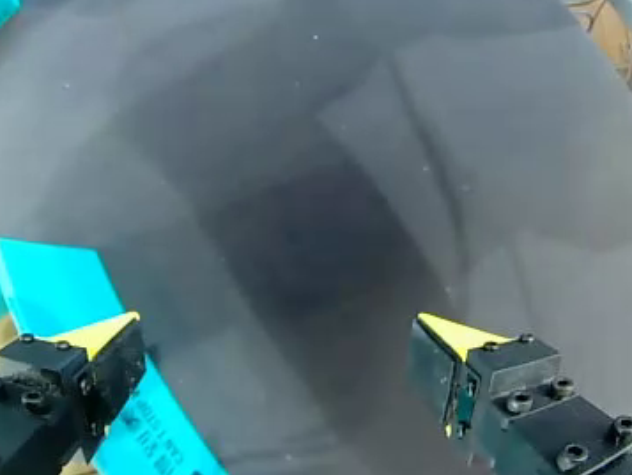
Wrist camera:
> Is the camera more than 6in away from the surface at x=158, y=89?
yes
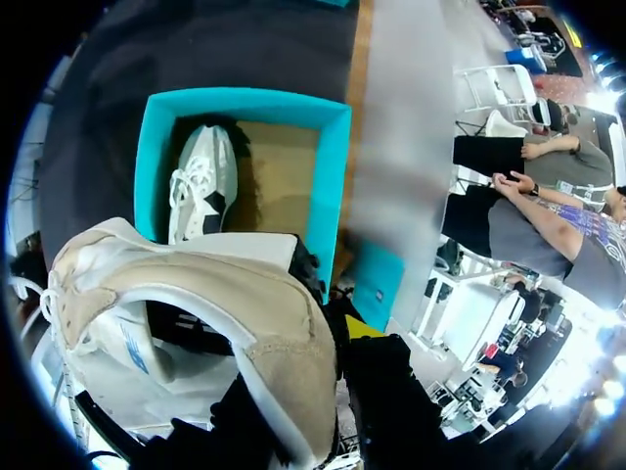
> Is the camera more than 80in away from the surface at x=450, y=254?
no
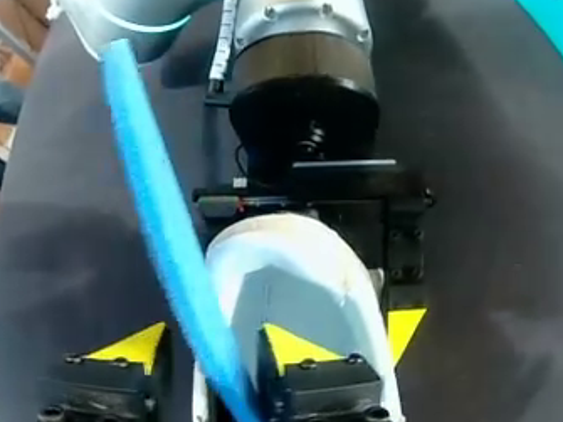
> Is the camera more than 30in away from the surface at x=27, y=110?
no
